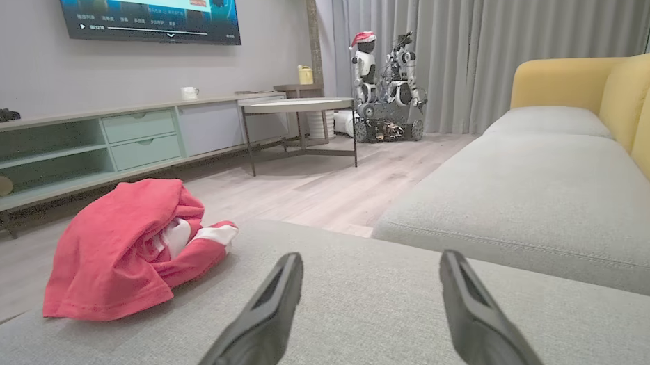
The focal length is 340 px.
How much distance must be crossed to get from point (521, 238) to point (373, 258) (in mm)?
280

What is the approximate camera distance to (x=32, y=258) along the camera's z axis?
146.0 centimetres

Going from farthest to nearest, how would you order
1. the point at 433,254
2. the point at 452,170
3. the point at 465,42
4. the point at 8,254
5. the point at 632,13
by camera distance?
the point at 465,42 > the point at 632,13 > the point at 8,254 > the point at 452,170 > the point at 433,254

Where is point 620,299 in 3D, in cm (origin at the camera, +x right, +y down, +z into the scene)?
(30.3, 11.7, 30.1)

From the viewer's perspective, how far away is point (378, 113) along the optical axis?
350.9 centimetres

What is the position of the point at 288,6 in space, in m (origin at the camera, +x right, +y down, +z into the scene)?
(-0.334, -1.675, 3.618)

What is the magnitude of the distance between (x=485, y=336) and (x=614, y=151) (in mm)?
1316

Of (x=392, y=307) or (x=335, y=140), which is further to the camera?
(x=335, y=140)

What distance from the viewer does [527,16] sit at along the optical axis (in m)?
3.113

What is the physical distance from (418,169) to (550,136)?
1.140 meters

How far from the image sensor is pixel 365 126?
11.432 feet

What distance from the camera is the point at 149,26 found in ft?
8.067

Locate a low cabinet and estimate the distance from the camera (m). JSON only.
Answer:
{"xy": [81, 138], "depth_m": 2.129}

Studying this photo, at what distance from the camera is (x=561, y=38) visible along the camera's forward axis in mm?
2989

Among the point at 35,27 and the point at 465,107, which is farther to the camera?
the point at 465,107

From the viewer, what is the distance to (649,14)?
2.589 m

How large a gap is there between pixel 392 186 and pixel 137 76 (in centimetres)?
180.4

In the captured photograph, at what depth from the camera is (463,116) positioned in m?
3.617
